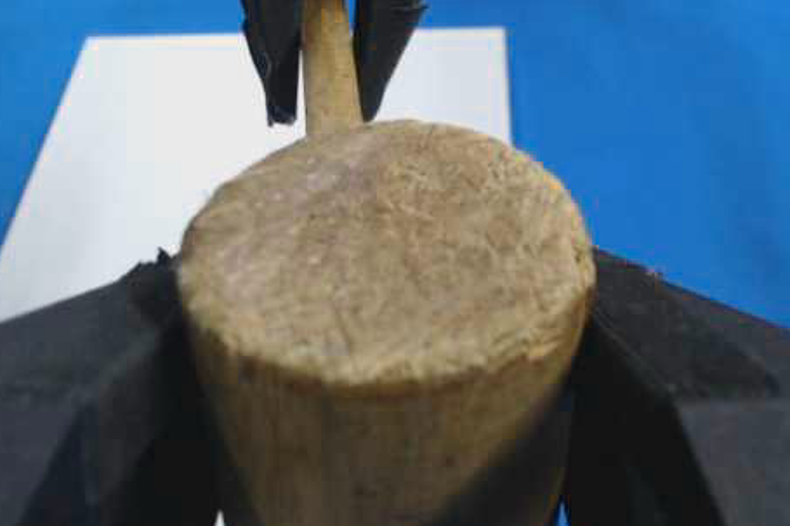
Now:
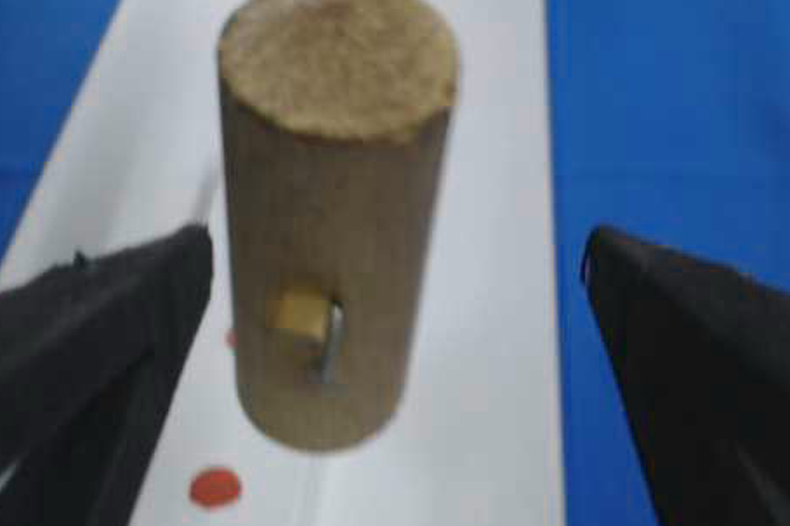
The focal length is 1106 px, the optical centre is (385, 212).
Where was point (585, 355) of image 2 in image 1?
out of view
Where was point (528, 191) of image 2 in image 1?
hidden
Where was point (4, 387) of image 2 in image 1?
on the gripper
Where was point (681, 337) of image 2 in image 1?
on the gripper
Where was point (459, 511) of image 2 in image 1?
out of view
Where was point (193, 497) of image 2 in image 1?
out of view
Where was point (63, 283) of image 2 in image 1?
on the gripper
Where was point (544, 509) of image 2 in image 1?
out of view
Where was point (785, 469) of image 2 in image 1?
on the gripper
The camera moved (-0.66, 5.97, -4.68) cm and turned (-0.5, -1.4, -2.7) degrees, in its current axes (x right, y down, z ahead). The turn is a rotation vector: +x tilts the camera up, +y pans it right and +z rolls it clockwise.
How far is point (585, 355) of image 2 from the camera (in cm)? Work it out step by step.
In image 1: out of view, so can't triangulate
Depth: about 40.2 cm
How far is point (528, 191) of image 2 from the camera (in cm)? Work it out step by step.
In image 1: hidden, so can't triangulate
Depth: about 46.0 cm
